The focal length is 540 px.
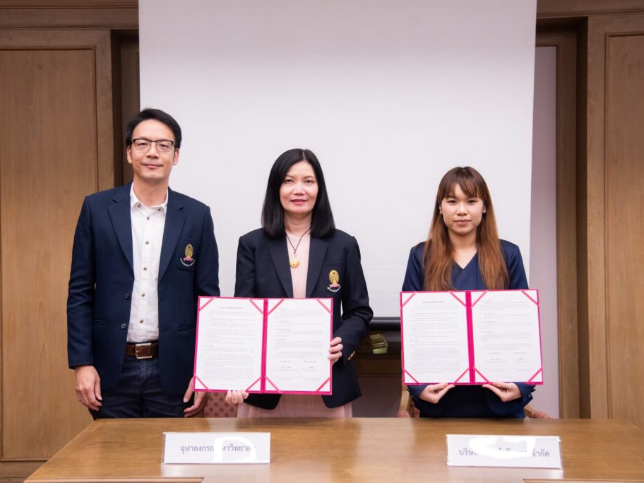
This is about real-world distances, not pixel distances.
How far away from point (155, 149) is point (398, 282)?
1.46 metres

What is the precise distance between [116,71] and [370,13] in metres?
1.45

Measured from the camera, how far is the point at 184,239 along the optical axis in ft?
6.21

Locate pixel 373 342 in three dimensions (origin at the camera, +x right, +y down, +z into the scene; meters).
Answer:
(0.27, 0.53, 2.81)

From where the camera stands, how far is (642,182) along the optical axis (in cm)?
293

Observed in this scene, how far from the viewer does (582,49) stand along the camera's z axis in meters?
3.03

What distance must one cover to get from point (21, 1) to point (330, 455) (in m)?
2.94

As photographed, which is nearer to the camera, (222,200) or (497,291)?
(497,291)

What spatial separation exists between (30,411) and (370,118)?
2.44 metres

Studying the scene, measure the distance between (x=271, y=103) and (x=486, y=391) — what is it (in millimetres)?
1797

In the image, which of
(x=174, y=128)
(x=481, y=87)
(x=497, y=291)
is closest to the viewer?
(x=497, y=291)

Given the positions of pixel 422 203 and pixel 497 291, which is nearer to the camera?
pixel 497 291

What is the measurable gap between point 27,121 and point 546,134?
2952 mm

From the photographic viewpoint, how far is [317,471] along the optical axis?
4.09ft

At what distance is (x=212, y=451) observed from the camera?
132cm

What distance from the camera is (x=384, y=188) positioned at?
276 cm

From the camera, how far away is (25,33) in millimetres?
2917

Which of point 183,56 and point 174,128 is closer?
point 174,128

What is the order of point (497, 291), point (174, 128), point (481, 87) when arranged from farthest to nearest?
point (481, 87), point (174, 128), point (497, 291)

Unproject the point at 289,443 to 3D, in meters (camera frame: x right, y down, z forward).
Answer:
(-0.09, 0.54, 1.43)

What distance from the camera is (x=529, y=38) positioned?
273 cm

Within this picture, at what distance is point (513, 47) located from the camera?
2.73 metres

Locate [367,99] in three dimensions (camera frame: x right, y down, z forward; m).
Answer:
(0.23, -0.73, 2.76)
